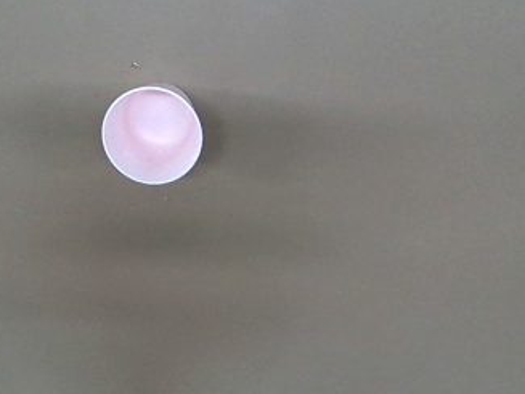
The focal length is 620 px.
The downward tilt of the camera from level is 70°.
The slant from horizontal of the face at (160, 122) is 3°.
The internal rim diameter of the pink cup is 6.9 cm.
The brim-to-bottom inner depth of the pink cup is 7.8 cm.
